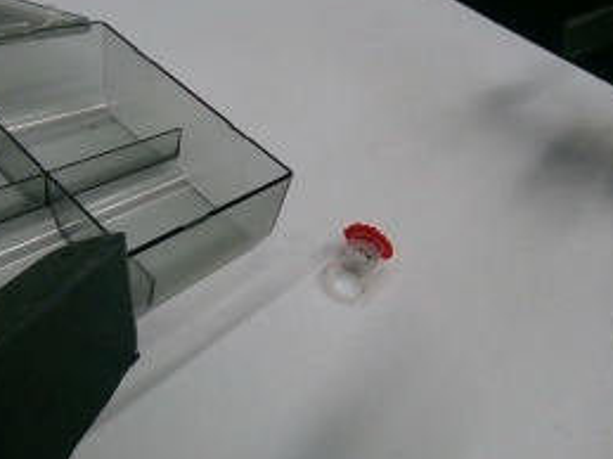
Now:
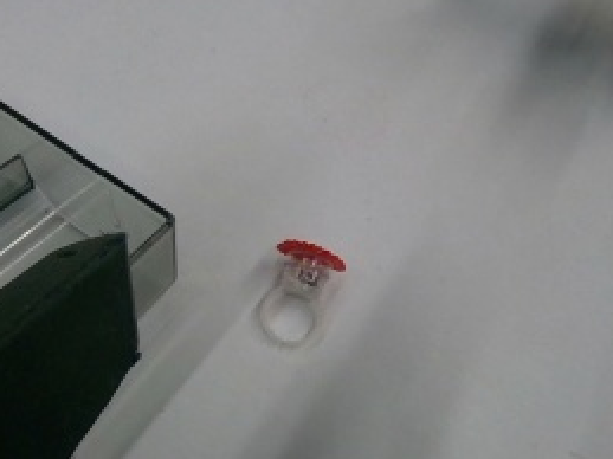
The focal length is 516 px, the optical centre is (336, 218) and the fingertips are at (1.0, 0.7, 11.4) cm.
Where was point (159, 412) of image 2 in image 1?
[237, 325]
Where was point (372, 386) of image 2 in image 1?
[403, 343]
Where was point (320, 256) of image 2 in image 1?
[377, 240]
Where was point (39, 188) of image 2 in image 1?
[181, 157]
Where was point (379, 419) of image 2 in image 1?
[407, 367]
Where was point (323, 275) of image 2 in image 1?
[376, 256]
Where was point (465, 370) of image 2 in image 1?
[476, 349]
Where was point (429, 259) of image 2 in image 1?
[454, 270]
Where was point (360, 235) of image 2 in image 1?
[404, 242]
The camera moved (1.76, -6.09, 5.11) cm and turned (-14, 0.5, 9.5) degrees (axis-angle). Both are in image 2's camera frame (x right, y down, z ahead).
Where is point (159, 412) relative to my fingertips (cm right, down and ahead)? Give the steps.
In image 1: (237, 325)
Lens distortion: small
Corrected for the turn = (237, 325) rotated by (14, -0.5, -9.5) degrees = (243, 213)
Parallax in y = 213 - 412 = -199 px
Pixels from centre = 213 - 218 = -5 px
Depth = (focal length * move down - pixels from centre * move ahead) / parallax = (516 * (-6.09) - (-5) * 5.11) / (-199) = (-3142.44 - (-25.55)) / (-199) = -3116.89 / (-199) = 15.7 cm
Right of the camera = (x - centre x) * depth / focal length = (159 - 336) * 15.7 / 516 = -5.4 cm
Down from the camera = (y - centre y) * depth / focal length = (412 - 218) * 15.7 / 516 = 5.9 cm
Offset = (right, down, depth) - fingertips = (-5.4, 5.9, 15.7) - (1.0, 0.7, 11.4) = (-6.4, 5.2, 4.3) cm
Would closing now pinch that exact spot? no
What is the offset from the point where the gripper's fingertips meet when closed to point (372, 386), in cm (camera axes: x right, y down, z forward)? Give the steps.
In image 1: (403, 343)
Lens distortion: small
Corrected for the turn = (403, 343) rotated by (14, -0.5, -9.5) degrees = (406, 203)
Parallax in y = 203 - 386 = -183 px
Pixels from centre = 203 - 218 = -15 px
Depth = (focal length * move down - pixels from centre * move ahead) / parallax = (516 * (-6.09) - (-15) * 5.11) / (-183) = (-3142.44 - (-76.65)) / (-183) = -3065.79 / (-183) = 16.8 cm
Right of the camera = (x - centre x) * depth / focal length = (372 - 336) * 16.8 / 516 = 1.2 cm
Down from the camera = (y - centre y) * depth / focal length = (386 - 218) * 16.8 / 516 = 5.5 cm
Offset = (right, down, depth) - fingertips = (1.2, 5.5, 16.8) - (1.0, 0.7, 11.4) = (0.2, 4.8, 5.4) cm
Would closing now pinch that exact spot? no
